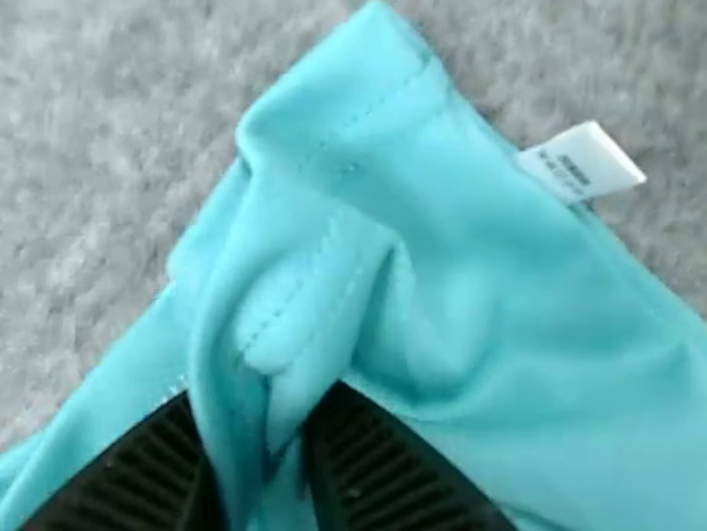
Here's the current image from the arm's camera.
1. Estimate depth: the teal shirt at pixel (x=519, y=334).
~12.7cm
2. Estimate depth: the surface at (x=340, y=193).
~11.7cm
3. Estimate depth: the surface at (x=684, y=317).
~13.4cm
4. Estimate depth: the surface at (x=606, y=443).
~13.2cm
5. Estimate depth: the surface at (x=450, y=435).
~12.8cm
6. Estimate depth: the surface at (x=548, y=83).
~12.6cm
